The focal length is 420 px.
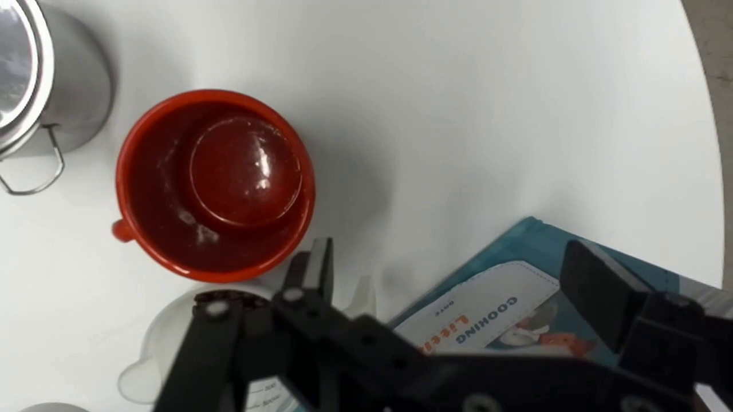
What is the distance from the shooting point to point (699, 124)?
30.7 centimetres

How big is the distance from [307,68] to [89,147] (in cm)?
15.2

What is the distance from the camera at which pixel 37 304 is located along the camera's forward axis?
0.967 ft

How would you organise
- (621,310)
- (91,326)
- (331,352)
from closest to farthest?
(331,352) → (621,310) → (91,326)

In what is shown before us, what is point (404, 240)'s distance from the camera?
31.0cm

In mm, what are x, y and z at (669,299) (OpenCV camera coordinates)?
(83, 25, 116)

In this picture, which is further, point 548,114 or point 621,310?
point 548,114

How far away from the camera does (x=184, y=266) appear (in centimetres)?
21.9

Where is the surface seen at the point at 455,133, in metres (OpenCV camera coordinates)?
(0.063, -0.052, 0.297)

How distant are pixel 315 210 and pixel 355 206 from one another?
1.12 inches

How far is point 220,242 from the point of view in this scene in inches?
10.18

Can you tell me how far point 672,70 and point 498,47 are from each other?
12.7cm

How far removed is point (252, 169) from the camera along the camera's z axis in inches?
10.91

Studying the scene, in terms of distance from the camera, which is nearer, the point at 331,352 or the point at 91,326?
the point at 331,352

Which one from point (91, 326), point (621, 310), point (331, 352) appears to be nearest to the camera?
point (331, 352)

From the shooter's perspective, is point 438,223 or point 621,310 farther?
point 438,223

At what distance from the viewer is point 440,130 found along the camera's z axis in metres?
0.296

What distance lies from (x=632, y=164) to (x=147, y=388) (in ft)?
1.303

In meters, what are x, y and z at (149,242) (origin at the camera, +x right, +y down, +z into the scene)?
(-0.110, 0.018, 0.212)

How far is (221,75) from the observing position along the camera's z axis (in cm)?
27.7

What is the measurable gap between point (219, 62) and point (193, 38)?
0.069 feet

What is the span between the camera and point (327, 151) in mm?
292

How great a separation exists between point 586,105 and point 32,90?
1.090 feet
